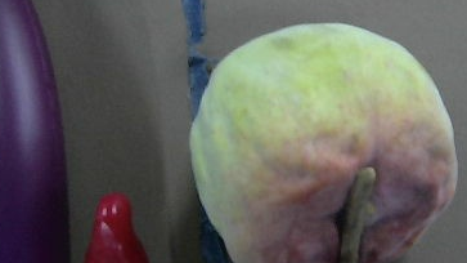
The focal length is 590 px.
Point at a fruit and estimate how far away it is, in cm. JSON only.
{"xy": [313, 103], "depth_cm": 15.8}
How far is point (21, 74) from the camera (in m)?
0.197
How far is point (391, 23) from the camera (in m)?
0.235
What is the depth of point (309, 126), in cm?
15.4
